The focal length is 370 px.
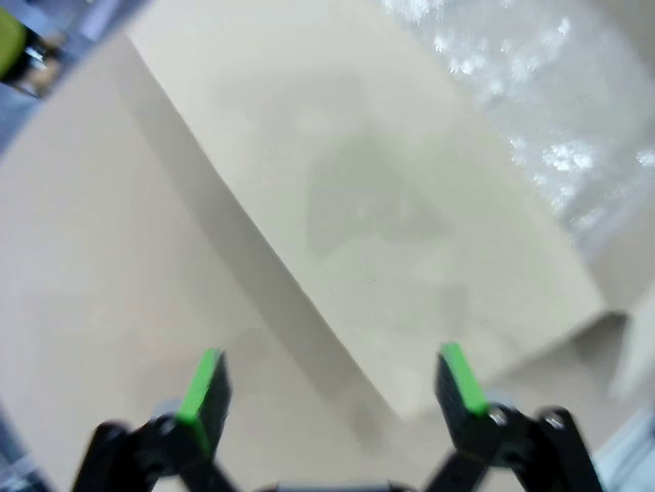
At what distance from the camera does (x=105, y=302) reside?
26.9 centimetres

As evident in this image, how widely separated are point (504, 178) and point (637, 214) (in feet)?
0.661

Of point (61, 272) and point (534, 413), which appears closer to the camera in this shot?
point (534, 413)

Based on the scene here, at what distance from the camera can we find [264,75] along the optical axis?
0.186m

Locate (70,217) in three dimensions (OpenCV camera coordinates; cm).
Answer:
(-22.6, -3.0, 27.2)

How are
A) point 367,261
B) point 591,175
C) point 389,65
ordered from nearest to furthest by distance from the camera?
point 389,65 < point 367,261 < point 591,175

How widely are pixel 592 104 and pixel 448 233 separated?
0.208 meters

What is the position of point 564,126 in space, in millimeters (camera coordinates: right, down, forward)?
(184, -97, 236)

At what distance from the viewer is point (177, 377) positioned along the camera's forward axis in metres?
0.263

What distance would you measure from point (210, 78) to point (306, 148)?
80mm

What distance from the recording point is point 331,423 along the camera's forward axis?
25.5cm

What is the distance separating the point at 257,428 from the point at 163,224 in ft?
0.562

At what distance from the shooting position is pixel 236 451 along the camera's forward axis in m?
0.260

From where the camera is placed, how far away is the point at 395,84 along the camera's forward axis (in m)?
0.160

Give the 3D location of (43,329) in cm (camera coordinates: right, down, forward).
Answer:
(-26.9, 7.4, 27.4)

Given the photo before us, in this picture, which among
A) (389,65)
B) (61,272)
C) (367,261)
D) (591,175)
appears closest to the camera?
(389,65)

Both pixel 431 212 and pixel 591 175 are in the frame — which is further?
pixel 591 175

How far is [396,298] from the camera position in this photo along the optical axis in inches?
7.33

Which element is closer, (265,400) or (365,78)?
(365,78)

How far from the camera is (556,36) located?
0.784 ft

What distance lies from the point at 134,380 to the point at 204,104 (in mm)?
222

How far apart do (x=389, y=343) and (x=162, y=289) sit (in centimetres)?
17.5

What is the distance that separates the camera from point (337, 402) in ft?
0.835
